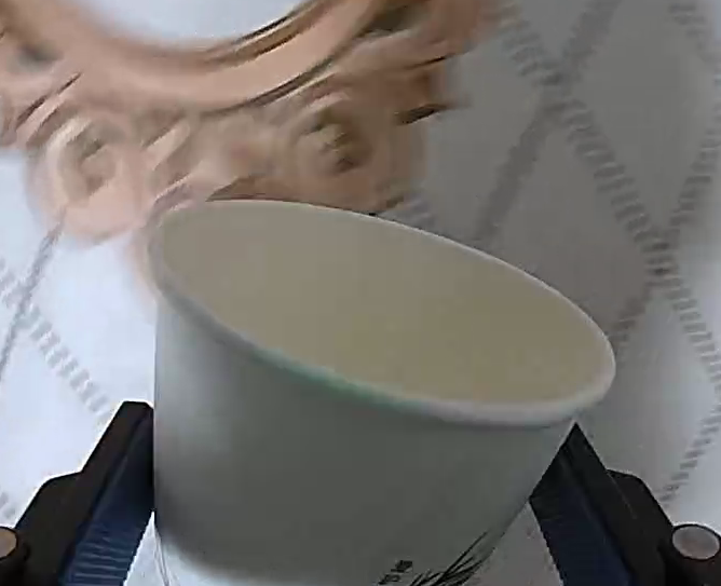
Locate the white paper cup and estimate the distance from the camera (millimetres).
(336,453), 77 millimeters

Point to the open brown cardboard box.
not in this picture

